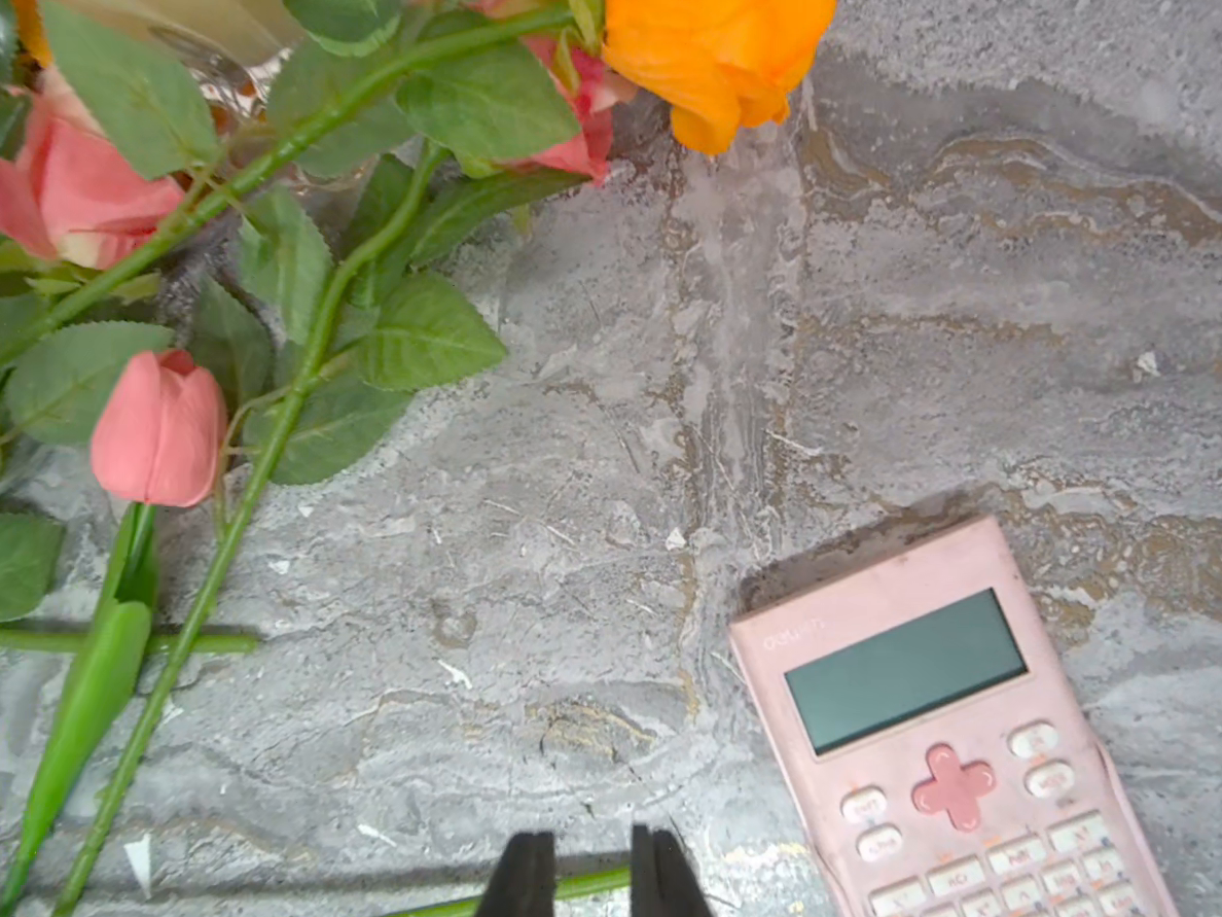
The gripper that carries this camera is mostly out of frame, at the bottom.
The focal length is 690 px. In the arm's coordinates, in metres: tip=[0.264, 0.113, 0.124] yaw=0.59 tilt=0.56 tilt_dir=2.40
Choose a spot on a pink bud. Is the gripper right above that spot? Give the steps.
Pink bud: at (160, 432)
Where the gripper would land: (660, 677)
Error right in the image ≈ -0.149 m
Error up in the image ≈ 0.070 m
Image right, in the arm's axes = (cos(yaw), sin(yaw)) = (cos(0.59), sin(0.59)) = (0.831, 0.556)
Image up, in the arm's axes = (-sin(yaw), cos(yaw)) = (-0.556, 0.831)
Move = error right · image right + error up · image up = -0.149 · (0.831, 0.556) + 0.070 · (-0.556, 0.831) = (-0.163, -0.025) m
Goal = tip + move = (0.264, 0.113) + (-0.163, -0.025) = (0.101, 0.088) m
Distance to move = √((-0.163)² + (-0.025)²) = 0.165 m
Lined up (within 0.02 m)? 0.165 ≥ 0.02, so no
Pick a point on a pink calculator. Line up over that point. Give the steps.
Pink calculator: at (1004, 904)
Where the gripper would land: (660, 677)
Error right in the image ≈ 0.093 m
Error up in the image ≈ -0.050 m
Image right, in the arm's axes = (cos(yaw), sin(yaw)) = (cos(0.59), sin(0.59)) = (0.831, 0.556)
Image up, in the arm's axes = (-sin(yaw), cos(yaw)) = (-0.556, 0.831)
Move = error right · image right + error up · image up = 0.093 · (0.831, 0.556) + (-0.050) · (-0.556, 0.831) = (0.105, 0.010) m
Goal = tip + move = (0.264, 0.113) + (0.105, 0.010) = (0.369, 0.123) m
Distance to move = √(0.105² + 0.010²) = 0.105 m
Already lined up (within 0.02 m)? 0.105 ≥ 0.02, so no
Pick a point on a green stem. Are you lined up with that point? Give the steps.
Green stem: at (168, 638)
Where the gripper would land: (660, 677)
Error right in the image ≈ -0.167 m
Error up in the image ≈ 0.008 m
Image right, in the arm's axes = (cos(yaw), sin(yaw)) = (cos(0.59), sin(0.59)) = (0.831, 0.556)
Image up, in the arm's axes = (-sin(yaw), cos(yaw)) = (-0.556, 0.831)
Move = error right · image right + error up · image up = -0.167 · (0.831, 0.556) + 0.008 · (-0.556, 0.831) = (-0.143, -0.086) m
Goal = tip + move = (0.264, 0.113) + (-0.143, -0.086) = (0.121, 0.027) m
Distance to move = √((-0.143)² + (-0.086)²) = 0.167 m
Lined up (within 0.02 m)? 0.167 ≥ 0.02, so no
